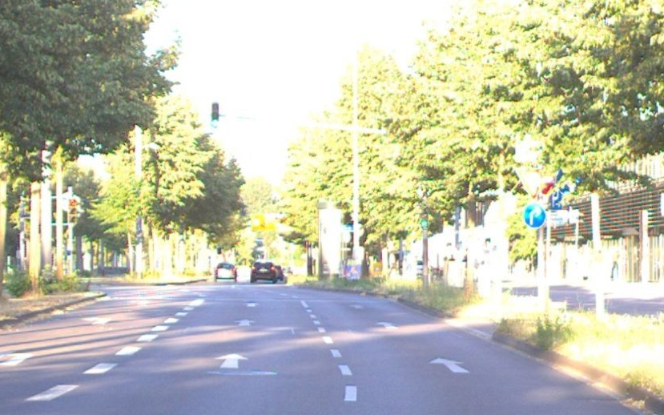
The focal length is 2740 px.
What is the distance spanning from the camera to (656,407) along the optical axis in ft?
91.6

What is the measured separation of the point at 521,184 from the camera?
246 ft

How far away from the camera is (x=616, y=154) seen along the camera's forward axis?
1795 inches

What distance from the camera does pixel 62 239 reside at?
76.0 meters

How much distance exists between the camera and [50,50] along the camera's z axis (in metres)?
45.4

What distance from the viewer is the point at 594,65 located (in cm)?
3772

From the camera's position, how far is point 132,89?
64.9 m

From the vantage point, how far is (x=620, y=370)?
3356 cm
